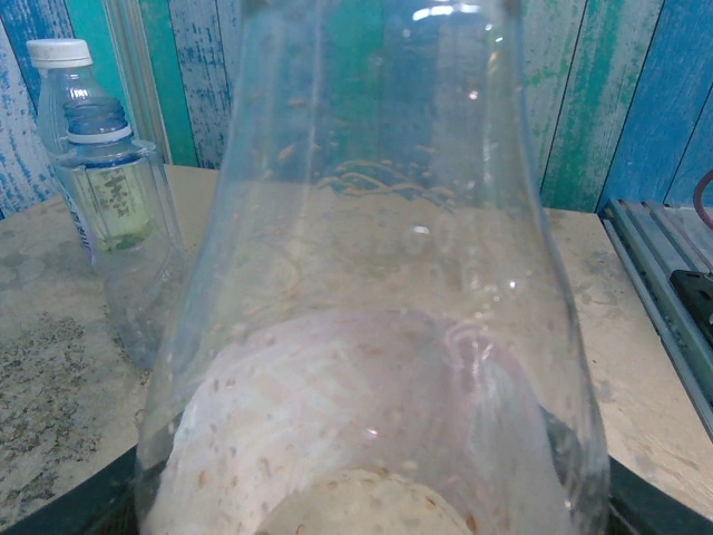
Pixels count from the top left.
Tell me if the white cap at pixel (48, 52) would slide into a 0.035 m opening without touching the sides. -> yes
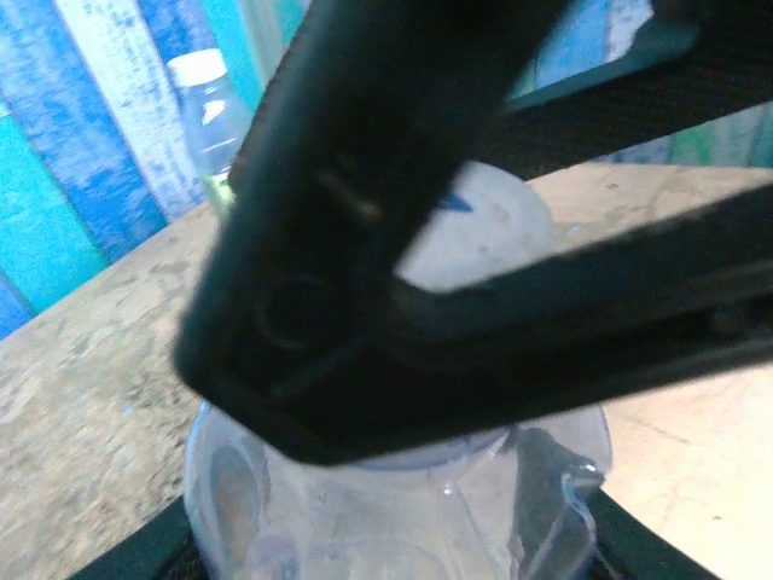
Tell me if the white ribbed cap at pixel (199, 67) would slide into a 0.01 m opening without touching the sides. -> no
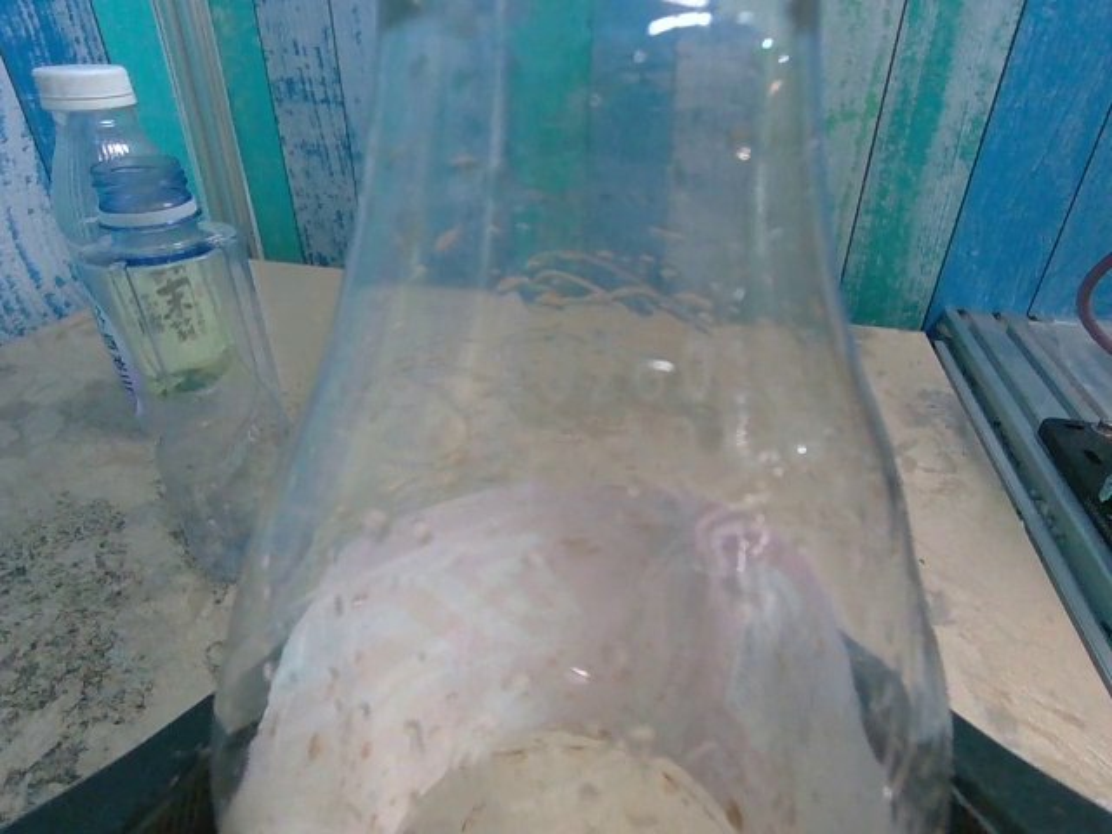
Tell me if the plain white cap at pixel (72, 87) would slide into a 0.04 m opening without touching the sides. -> yes
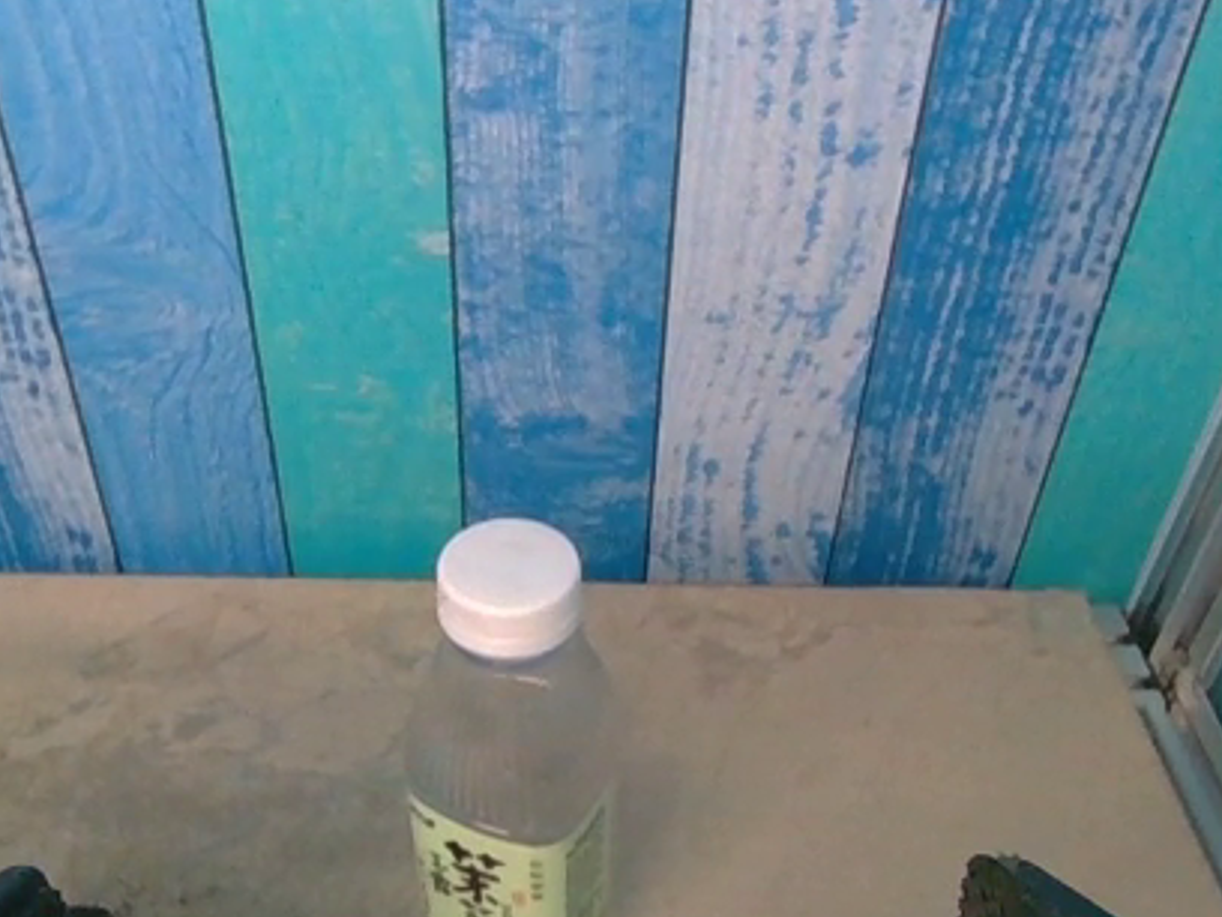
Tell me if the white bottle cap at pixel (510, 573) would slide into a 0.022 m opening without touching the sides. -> no
